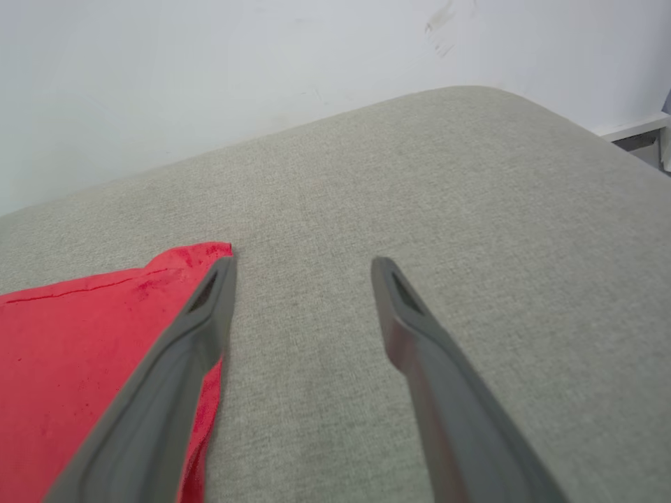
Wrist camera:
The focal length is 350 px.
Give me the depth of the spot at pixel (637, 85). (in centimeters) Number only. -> 68.9
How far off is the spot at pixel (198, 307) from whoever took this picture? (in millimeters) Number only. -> 83
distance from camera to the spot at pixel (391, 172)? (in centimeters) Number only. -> 27.5
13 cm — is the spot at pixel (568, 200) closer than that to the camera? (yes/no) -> No.
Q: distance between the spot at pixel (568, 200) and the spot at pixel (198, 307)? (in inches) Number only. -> 9.6
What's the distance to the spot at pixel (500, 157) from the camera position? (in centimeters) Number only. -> 27.6
